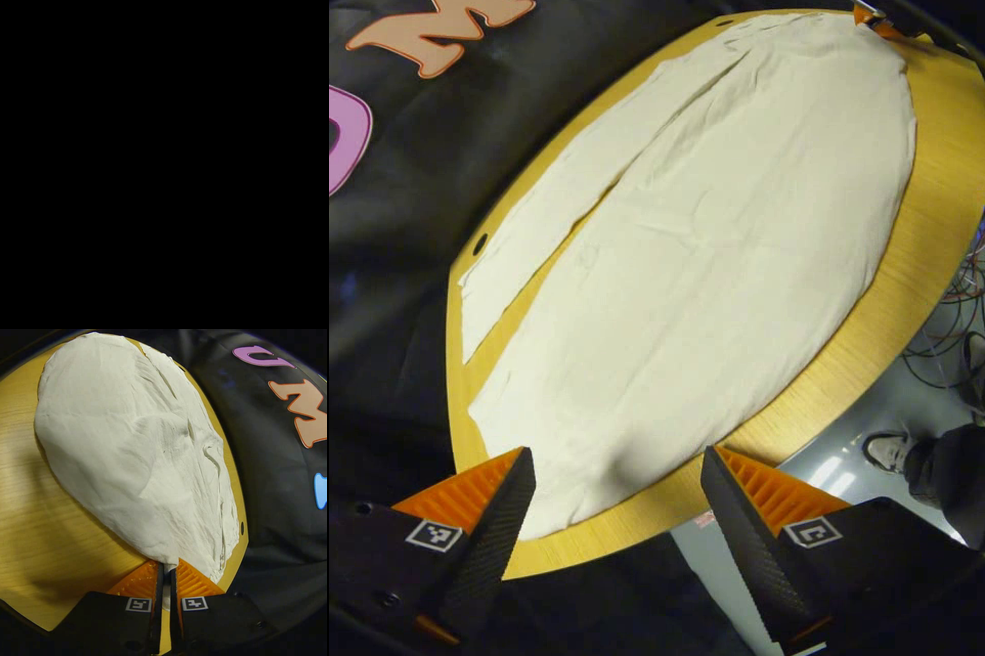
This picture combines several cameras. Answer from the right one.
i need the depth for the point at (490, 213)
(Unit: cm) 61.0 cm
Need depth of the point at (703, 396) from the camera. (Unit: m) 0.170 m
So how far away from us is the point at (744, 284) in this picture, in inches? 7.1 in
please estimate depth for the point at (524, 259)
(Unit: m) 0.381 m
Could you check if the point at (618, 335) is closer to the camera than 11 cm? nope
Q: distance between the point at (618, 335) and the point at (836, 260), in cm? 14.8 cm
